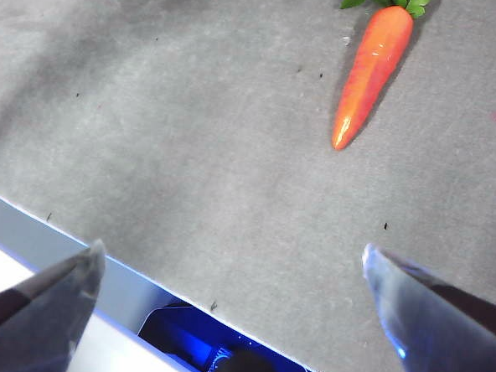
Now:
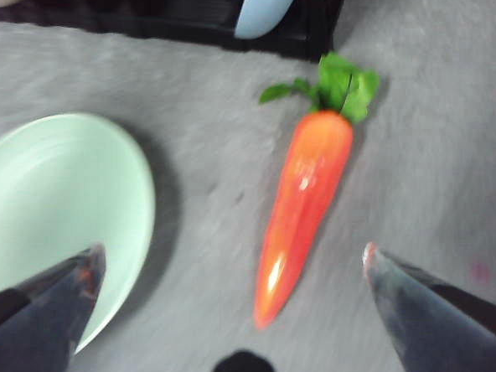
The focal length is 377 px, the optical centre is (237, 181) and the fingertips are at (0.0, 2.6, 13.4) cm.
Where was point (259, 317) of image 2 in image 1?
[336, 142]
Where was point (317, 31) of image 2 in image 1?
out of view
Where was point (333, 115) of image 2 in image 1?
[399, 8]
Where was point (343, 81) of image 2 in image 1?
out of view
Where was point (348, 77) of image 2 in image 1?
out of view
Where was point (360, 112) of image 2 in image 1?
[419, 11]
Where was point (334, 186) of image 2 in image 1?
[396, 60]
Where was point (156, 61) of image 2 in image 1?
out of view
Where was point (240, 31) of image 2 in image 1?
out of view
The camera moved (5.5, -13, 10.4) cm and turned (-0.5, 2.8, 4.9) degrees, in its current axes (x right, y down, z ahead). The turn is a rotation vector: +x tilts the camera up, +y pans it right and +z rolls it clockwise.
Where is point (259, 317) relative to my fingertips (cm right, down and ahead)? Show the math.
Match in image 1: (336, 142)
Lens distortion: small
Corrected for the turn = (336, 142) rotated by (0.5, -2.8, -4.9) degrees = (313, 132)
Disparity in y = 132 - 317 = -185 px
Pixels from centre = 132 - 181 = -49 px
Depth = (focal length × move down - pixels from centre × move ahead) / disparity = (377 × (-13) - (-49) × 10.4) / (-185) = (-4901 - (-509.6)) / (-185) = -4391.4 / (-185) = 23.7 cm
Right of the camera = (x - centre x) × depth / focal length = (259 - 237) × 23.7 / 377 = 1.4 cm
Down from the camera = (y - centre y) × depth / focal length = (317 - 181) × 23.7 / 377 = 8.5 cm
Offset = (right, down, depth) - fingertips = (1.4, 8.5, 23.7) - (0.0, 2.6, 13.4) = (1.4, 5.9, 10.3) cm
Between the fingers? no
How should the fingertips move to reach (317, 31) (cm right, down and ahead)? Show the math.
Match in image 1: out of view, so can't triangulate
Depth by eye ≈ 27.8 cm
Right of the camera = (x - centre x) × depth / focal length = (317 - 237) × 27.8 / 377 = 5.9 cm
Down from the camera = (y - centre y) × depth / focal length = (31 - 181) × 27.8 / 377 = -11.1 cm
Offset = (right, down, depth) - fingertips = (5.9, -11.1, 27.8) - (0.0, 2.6, 13.4) = (5.9, -13.7, 14.4) cm
Between the fingers? no
